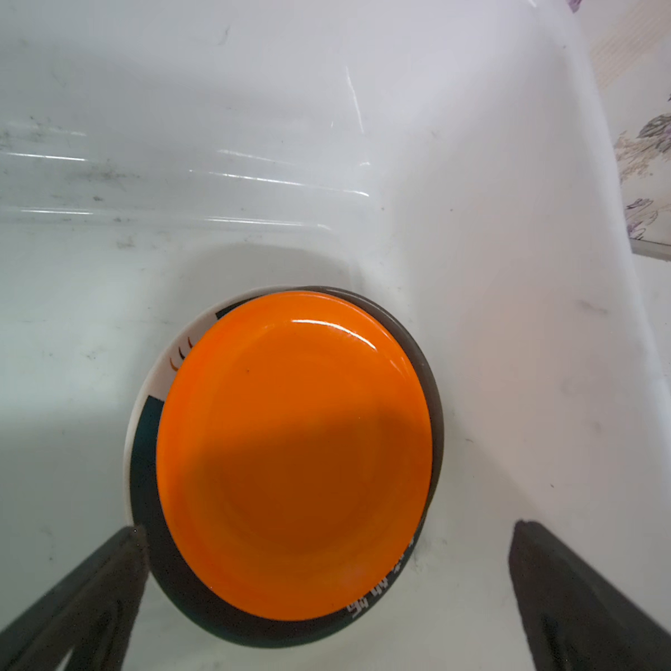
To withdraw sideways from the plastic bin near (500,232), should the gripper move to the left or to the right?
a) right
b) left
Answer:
b
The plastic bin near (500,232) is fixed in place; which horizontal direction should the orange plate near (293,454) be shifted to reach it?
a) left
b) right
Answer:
b
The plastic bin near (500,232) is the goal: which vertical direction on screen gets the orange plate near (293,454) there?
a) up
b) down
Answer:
a
